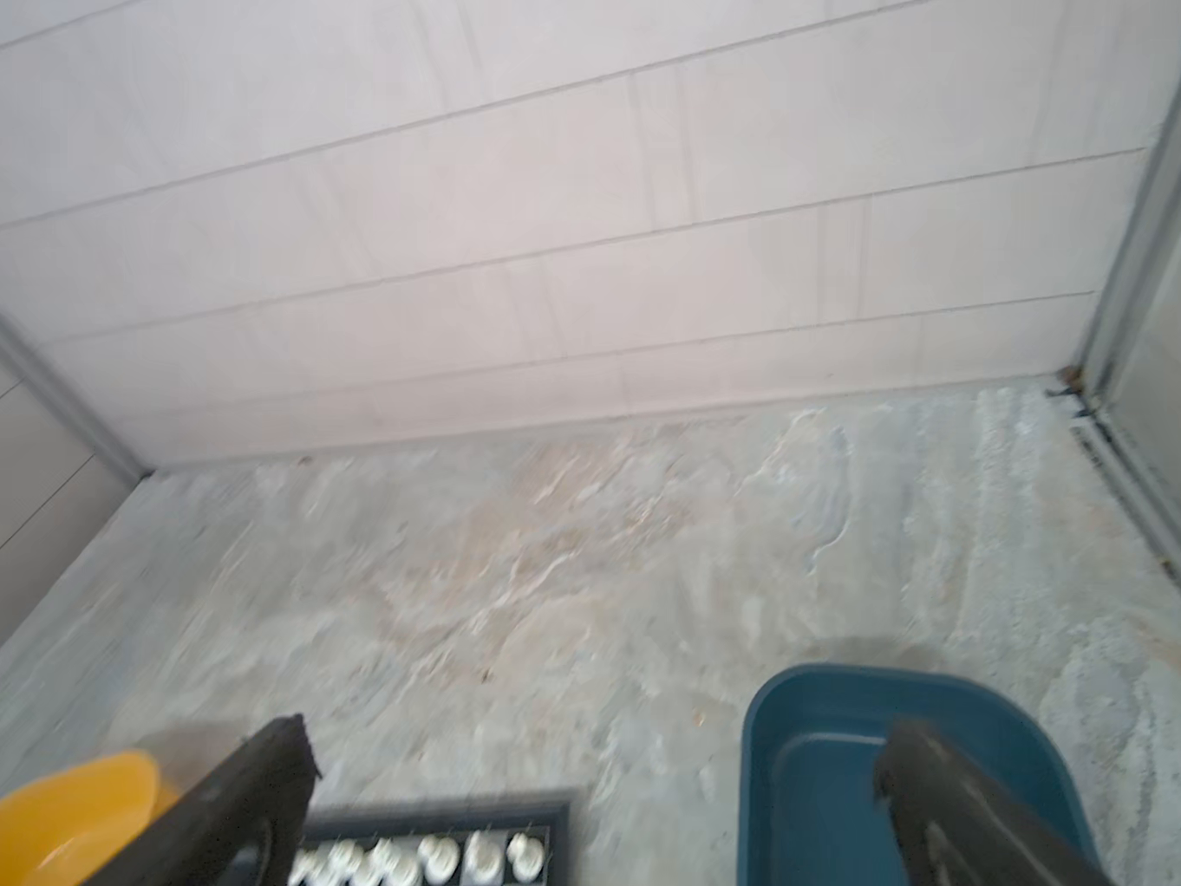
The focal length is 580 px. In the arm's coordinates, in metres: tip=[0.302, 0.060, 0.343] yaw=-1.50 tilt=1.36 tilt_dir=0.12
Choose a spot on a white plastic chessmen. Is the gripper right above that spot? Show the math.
White plastic chessmen: at (527, 854)
Where the gripper would land: below the picture
Error right in the picture ≈ -0.114 m
Error up in the picture ≈ 0.079 m
Picture right, in the arm's axes = (cos(yaw), sin(yaw)) = (cos(-1.50), sin(-1.50)) = (0.071, -0.997)
Picture up, in the arm's axes = (-sin(yaw), cos(yaw)) = (0.997, 0.071)
Move = error right · picture right + error up · picture up = -0.114 · (0.071, -0.997) + 0.079 · (0.997, 0.071) = (0.071, 0.119) m
Goal = tip + move = (0.302, 0.060) + (0.071, 0.119) = (0.373, 0.179) m
Length of the move = √(0.071² + 0.119²) = 0.139 m
Lined up (within 0.02 m)? 0.139 ≥ 0.02, so no
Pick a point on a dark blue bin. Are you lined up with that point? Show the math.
Dark blue bin: at (816, 837)
Where the gripper would land: below the picture
Error right in the picture ≈ 0.062 m
Error up in the picture ≈ 0.082 m
Picture right, in the arm's axes = (cos(yaw), sin(yaw)) = (cos(-1.50), sin(-1.50)) = (0.071, -0.997)
Picture up, in the arm's axes = (-sin(yaw), cos(yaw)) = (0.997, 0.071)
Move = error right · picture right + error up · picture up = 0.062 · (0.071, -0.997) + 0.082 · (0.997, 0.071) = (0.086, -0.056) m
Goal = tip + move = (0.302, 0.060) + (0.086, -0.056) = (0.388, 0.004) m
Length of the move = √(0.086² + (-0.056)²) = 0.103 m
Lined up (within 0.02 m)? 0.103 ≥ 0.02, so no
